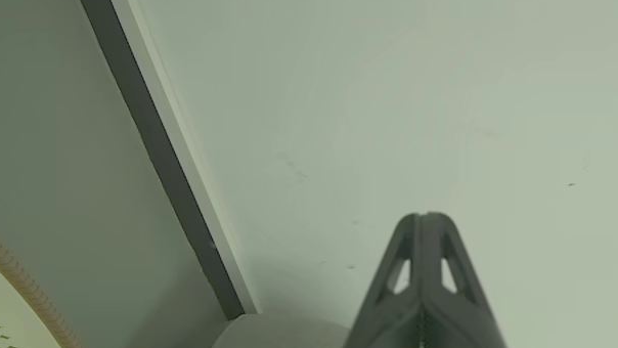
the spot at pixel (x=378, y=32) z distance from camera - 41.7 centimetres.
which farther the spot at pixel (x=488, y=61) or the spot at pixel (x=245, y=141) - The spot at pixel (x=245, y=141).
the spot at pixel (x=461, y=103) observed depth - 40.7 centimetres.
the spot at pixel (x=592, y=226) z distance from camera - 39.5 centimetres.
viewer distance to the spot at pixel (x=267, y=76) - 48.1 centimetres.
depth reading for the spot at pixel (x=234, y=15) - 46.9 centimetres.
